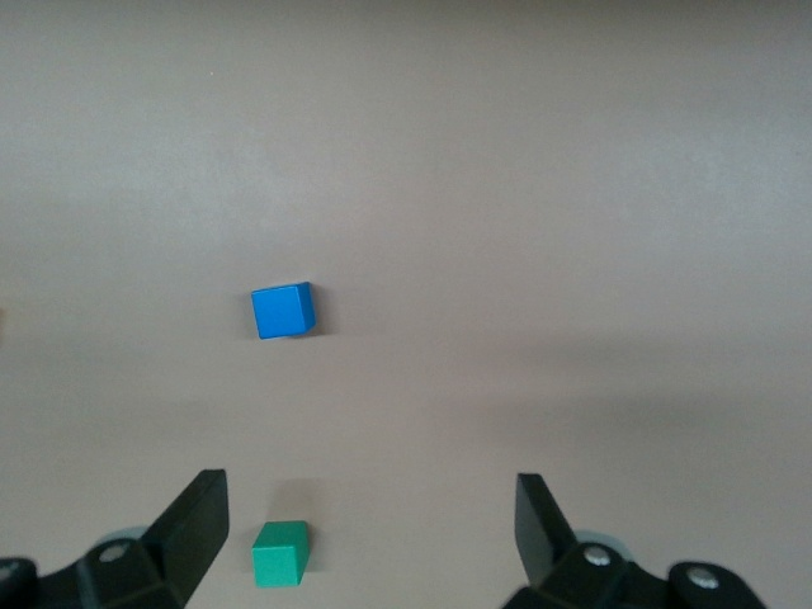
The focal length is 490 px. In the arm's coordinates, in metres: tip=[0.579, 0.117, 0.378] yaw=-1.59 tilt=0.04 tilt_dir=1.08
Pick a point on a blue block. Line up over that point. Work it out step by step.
Blue block: at (283, 310)
Where the gripper would land: (407, 325)
Gap right in the picture ≈ -0.124 m
Gap up in the picture ≈ 0.024 m
Picture right, in the arm's axes = (cos(yaw), sin(yaw)) = (cos(-1.59), sin(-1.59)) = (-0.019, -1.000)
Picture up, in the arm's axes = (-sin(yaw), cos(yaw)) = (1.000, -0.019)
Move = gap right * picture right + gap up * picture up = -0.124 * (-0.019, -1.000) + 0.024 * (1.000, -0.019) = (0.026, 0.124) m
New position = tip + move = (0.579, 0.117) + (0.026, 0.124) = (0.605, 0.241) m
Distance to move = sqrt(0.026^2 + 0.124^2) = 0.127 m
Lined up before the move (within 0.02 m)? 0.127 >= 0.02, so no
